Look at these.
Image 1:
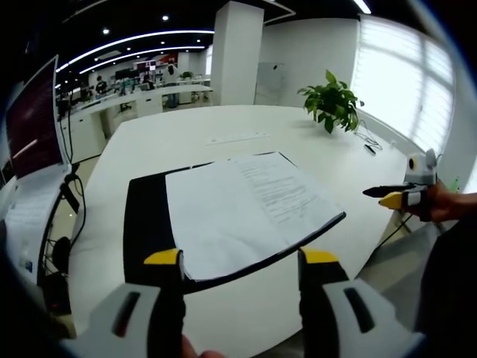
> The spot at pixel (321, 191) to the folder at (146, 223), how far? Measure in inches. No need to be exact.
17in
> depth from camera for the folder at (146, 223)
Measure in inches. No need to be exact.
11in
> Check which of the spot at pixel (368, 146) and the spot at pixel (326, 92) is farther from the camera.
The spot at pixel (368, 146)
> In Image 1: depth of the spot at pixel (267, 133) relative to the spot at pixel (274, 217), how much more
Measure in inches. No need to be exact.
15in
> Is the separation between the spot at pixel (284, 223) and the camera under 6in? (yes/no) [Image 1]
No
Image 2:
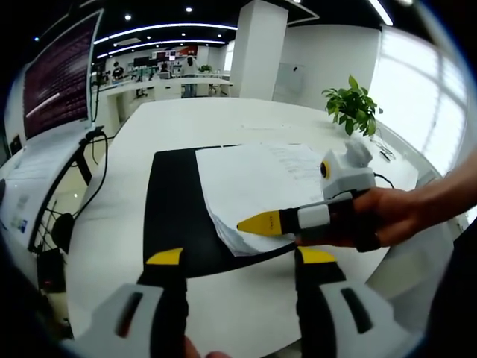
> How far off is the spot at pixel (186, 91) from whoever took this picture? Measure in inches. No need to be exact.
154in
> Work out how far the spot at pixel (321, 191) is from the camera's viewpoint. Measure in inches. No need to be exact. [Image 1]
15in
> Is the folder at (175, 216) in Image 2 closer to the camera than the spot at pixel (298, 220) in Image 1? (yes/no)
Yes
